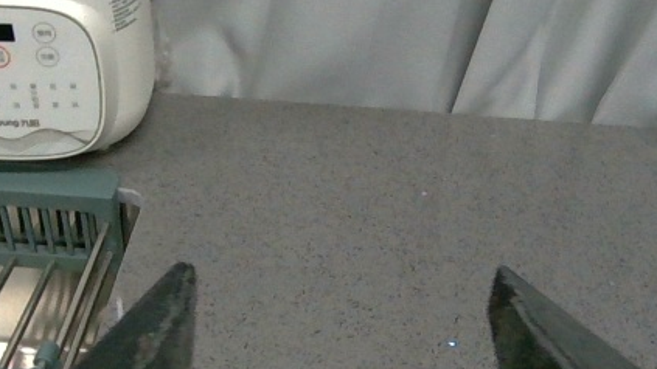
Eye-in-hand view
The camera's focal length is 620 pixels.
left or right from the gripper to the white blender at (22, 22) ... left
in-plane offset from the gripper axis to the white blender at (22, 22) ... left by 19.7 cm, down by 6.6 cm
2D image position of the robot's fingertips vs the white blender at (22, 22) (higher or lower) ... lower
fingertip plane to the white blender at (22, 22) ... 36.7 cm
